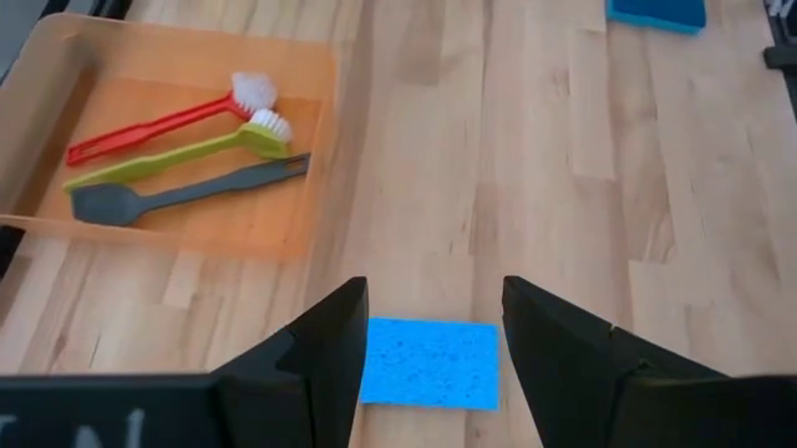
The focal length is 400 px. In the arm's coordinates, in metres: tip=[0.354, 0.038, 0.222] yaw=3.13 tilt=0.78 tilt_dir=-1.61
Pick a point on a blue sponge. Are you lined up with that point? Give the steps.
Blue sponge: pixel (432, 367)
Going straight down, the gripper lands at: (409, 372)
Error right in the image ≈ 0.018 m
Error up in the image ≈ 0.003 m
Image right, in the arm's axes = (cos(yaw), sin(yaw)) = (cos(3.13), sin(3.13)) = (-1.000, 0.012)
Image up, in the arm's axes = (-sin(yaw), cos(yaw)) = (-0.012, -1.000)
Move = error right × image right + error up × image up = 0.018 × (-1.000, 0.012) + 0.003 × (-0.012, -1.000) = (-0.018, -0.003) m
New position = tip + move = (0.354, 0.038) + (-0.018, -0.003) = (0.336, 0.035) m
Distance to move = √((-0.018)² + (-0.003)²) = 0.018 m
Lined up (within 0.02 m)? 0.018 < 0.02, so yes
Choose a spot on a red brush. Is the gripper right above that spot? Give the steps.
Red brush: pixel (250, 97)
Going straight down, the gripper lands at: (409, 372)
Error right in the image ≈ -0.142 m
Error up in the image ≈ 0.226 m
Image right, in the arm's axes = (cos(yaw), sin(yaw)) = (cos(3.13), sin(3.13)) = (-1.000, 0.012)
Image up, in the arm's axes = (-sin(yaw), cos(yaw)) = (-0.012, -1.000)
Move = error right × image right + error up × image up = -0.142 × (-1.000, 0.012) + 0.226 × (-0.012, -1.000) = (0.139, -0.228) m
New position = tip + move = (0.354, 0.038) + (0.139, -0.228) = (0.493, -0.190) m
Distance to move = √(0.139² + (-0.228)²) = 0.267 m
Lined up (within 0.02 m)? 0.267 ≥ 0.02, so no
